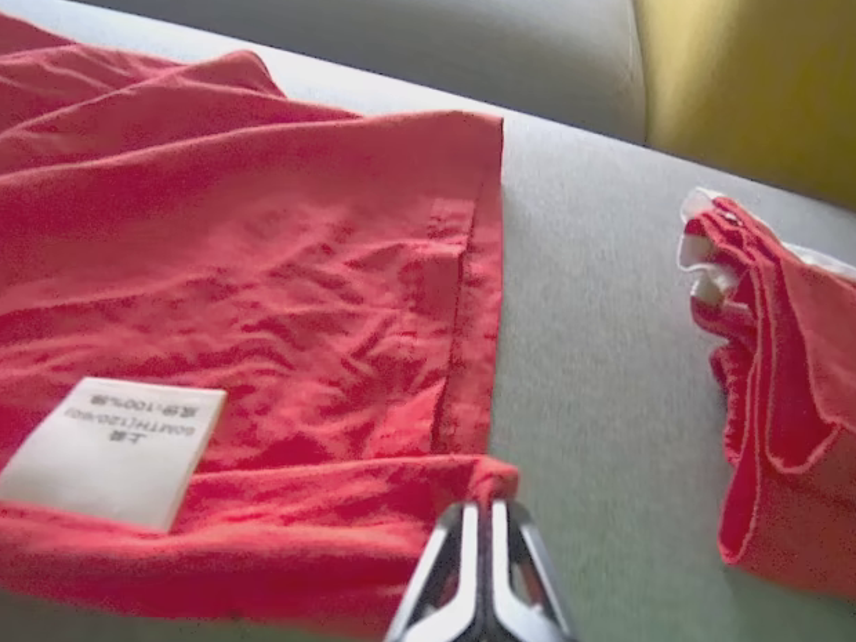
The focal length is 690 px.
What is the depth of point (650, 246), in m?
0.319
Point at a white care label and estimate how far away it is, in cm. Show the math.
Location: (102, 464)
Opposite edges: (32, 431), (197, 462)
Apparent span = √((197 − 32)² + (462 − 431)²) = 168 px
Actual span ≈ 4.3 cm
Depth = focal length × actual span / apparent span = 690 × 4.3 / 168 = 17.7 cm
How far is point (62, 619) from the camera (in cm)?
16.7
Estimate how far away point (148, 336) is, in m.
0.202
